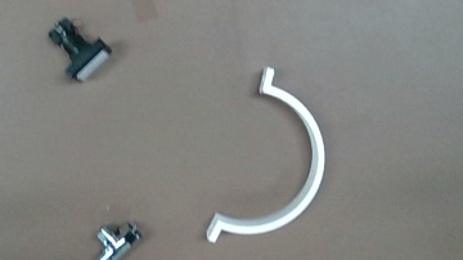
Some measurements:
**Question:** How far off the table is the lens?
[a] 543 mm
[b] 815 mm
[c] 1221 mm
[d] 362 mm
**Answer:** a

